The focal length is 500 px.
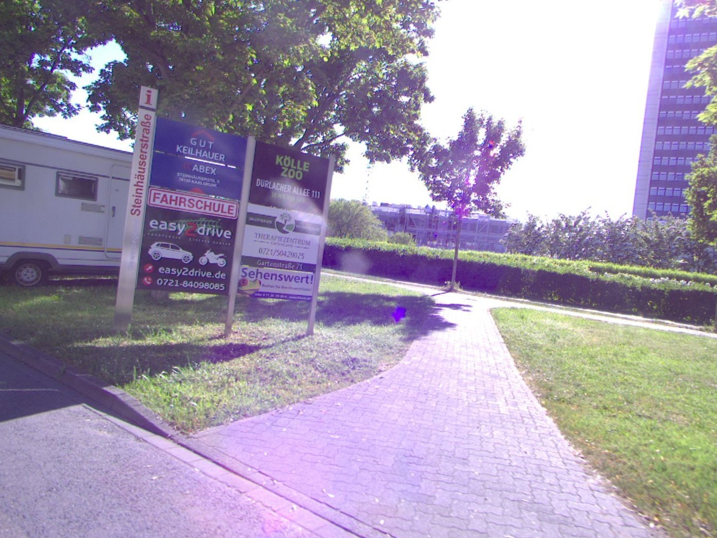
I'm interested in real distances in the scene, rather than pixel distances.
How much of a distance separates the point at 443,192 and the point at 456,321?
33.0 ft

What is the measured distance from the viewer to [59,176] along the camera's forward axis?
34.9ft

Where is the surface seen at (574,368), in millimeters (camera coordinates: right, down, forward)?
(3574, 1585, 7994)

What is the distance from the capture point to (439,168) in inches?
876

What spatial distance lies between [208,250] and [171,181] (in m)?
1.01

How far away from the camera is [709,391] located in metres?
7.08

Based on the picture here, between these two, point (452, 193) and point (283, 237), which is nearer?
point (283, 237)

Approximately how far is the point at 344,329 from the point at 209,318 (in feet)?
7.85

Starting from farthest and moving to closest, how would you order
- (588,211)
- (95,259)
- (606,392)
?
(588,211), (95,259), (606,392)

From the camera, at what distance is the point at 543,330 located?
12.3 m

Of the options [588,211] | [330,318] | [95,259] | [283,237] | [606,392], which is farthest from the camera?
[588,211]

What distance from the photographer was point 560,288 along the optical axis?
22610 mm

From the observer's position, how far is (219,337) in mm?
7685

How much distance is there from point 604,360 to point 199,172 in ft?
25.3

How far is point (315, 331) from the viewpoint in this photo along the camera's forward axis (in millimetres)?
8960

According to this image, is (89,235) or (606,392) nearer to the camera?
(606,392)

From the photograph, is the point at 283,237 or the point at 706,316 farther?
the point at 706,316

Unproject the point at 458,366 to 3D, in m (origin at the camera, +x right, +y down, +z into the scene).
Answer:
(1.48, 1.38, 7.31)

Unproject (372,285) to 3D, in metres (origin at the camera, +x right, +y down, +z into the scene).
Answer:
(0.57, 0.60, 19.65)

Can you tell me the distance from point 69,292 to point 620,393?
994 cm

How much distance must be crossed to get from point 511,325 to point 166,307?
7.87 metres

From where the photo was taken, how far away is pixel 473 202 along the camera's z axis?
20998 mm

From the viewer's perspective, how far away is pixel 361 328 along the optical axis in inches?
378
